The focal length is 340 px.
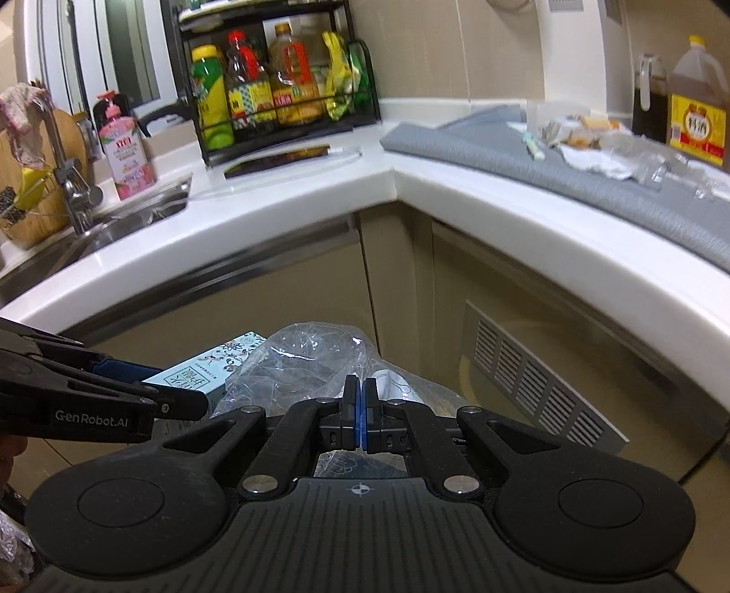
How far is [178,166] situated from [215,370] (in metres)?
0.74

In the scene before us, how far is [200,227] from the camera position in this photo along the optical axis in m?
0.31

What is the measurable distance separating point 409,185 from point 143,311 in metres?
0.32

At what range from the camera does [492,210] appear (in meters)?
0.24

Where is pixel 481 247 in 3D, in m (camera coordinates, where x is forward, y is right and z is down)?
(0.306, 0.112, -0.054)

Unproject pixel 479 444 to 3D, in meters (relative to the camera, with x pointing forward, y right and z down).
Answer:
(0.074, 0.028, 0.034)

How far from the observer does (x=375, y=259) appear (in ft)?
1.38

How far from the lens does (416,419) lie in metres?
0.09

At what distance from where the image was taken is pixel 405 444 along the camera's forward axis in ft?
0.29

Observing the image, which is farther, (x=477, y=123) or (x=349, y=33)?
(x=349, y=33)

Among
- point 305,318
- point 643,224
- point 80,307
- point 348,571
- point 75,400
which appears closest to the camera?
point 348,571

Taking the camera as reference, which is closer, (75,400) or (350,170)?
(75,400)

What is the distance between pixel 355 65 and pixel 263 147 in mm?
279

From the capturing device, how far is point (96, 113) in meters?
0.53

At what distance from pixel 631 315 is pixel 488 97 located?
0.50m

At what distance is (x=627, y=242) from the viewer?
0.563ft

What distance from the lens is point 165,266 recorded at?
29.9cm

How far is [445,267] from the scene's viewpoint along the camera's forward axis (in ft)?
1.25

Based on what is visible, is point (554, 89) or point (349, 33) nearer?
point (554, 89)

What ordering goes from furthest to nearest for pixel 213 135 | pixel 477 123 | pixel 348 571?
pixel 213 135 → pixel 477 123 → pixel 348 571

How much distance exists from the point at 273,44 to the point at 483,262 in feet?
2.19

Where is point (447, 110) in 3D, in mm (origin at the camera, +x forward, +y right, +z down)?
(525, 152, -344)

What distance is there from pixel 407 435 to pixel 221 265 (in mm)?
305
